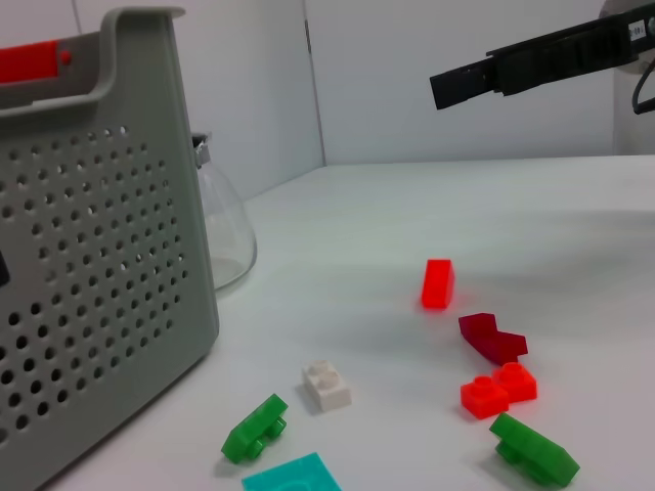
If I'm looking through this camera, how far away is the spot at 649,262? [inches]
~16.8 in

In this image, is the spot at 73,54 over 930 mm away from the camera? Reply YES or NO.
NO

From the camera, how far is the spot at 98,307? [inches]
~11.2 in

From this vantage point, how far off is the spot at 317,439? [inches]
~11.2 in

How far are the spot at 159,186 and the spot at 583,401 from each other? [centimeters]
~22.8 cm

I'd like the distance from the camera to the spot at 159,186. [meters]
~0.320 m

